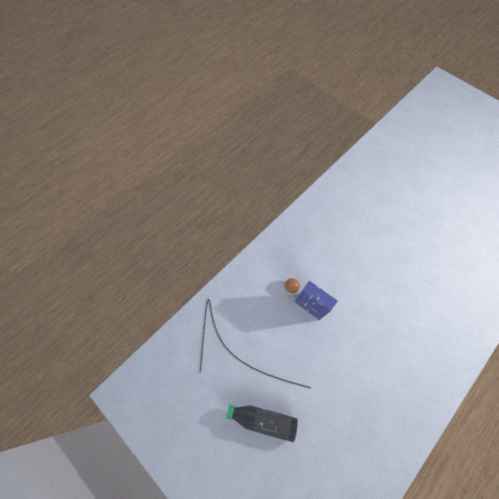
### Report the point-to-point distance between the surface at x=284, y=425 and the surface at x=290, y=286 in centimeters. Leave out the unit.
32.3

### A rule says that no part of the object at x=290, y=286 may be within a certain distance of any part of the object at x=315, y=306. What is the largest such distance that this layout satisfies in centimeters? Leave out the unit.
0.9

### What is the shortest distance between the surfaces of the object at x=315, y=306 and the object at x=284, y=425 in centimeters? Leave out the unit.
24.0

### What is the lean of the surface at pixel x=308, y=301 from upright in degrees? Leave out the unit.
0

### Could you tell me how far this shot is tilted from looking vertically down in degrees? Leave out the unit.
23

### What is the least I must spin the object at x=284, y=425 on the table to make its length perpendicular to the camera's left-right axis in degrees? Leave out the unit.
77

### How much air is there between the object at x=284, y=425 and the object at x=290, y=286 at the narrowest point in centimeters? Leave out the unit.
28.8

